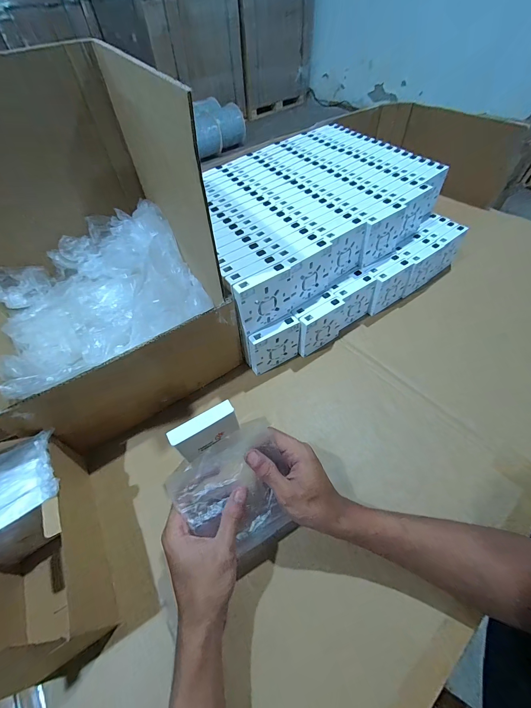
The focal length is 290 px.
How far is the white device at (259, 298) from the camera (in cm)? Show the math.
Edges: (238, 313), (293, 287)
Physical size ~ 9.1 cm
Apparent size = sqrt((293 - 238)**2 + (313 - 287)**2) = 61 px
Depth = focal length * physical size / apparent size = 290 * 9.1 / 61 = 43.3 cm
